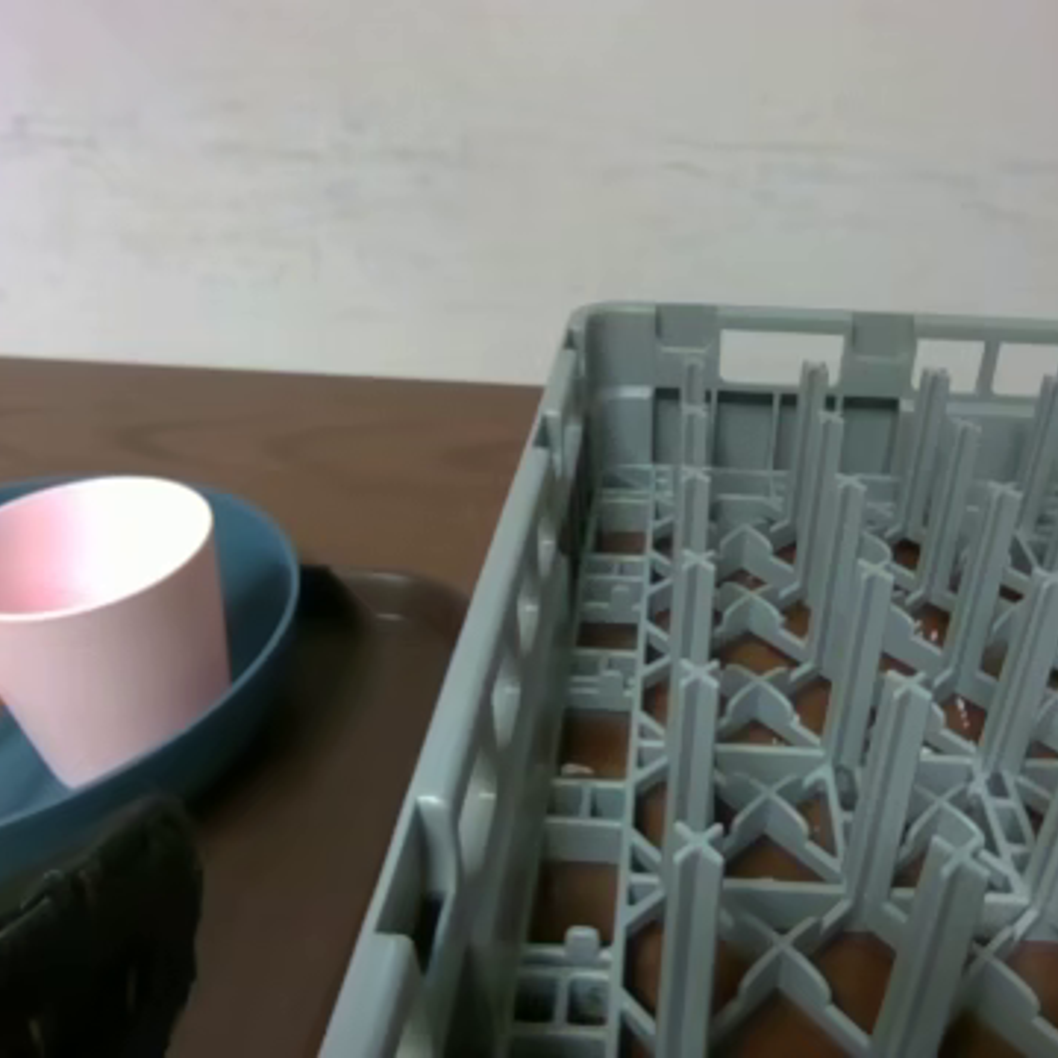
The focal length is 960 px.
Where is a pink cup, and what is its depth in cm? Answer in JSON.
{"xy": [121, 539], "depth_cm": 31.0}
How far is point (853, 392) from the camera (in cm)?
45.0
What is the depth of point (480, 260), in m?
0.574
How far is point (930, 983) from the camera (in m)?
0.229
